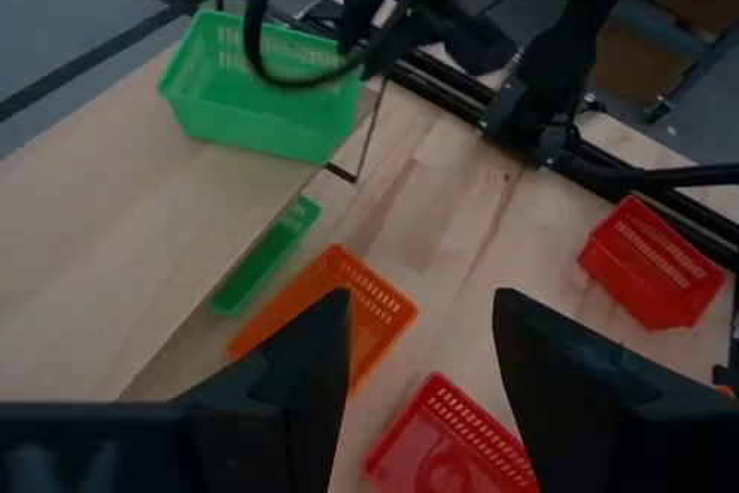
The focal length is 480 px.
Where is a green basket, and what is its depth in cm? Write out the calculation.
Pixel: (254, 271)
Edge pixels: (217, 314), (313, 203)
Size in the image = sqrt((313 - 217)^2 + (314 - 203)^2) = 147 px
Actual size: about 15.1 cm
Depth = focal length * actual size / size in the image = 480 * 15.1 / 147 = 49.3 cm
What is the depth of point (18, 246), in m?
0.33
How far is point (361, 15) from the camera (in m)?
0.36
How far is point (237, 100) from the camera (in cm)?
45.2
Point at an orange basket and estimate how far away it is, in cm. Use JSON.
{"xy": [383, 309], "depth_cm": 50.0}
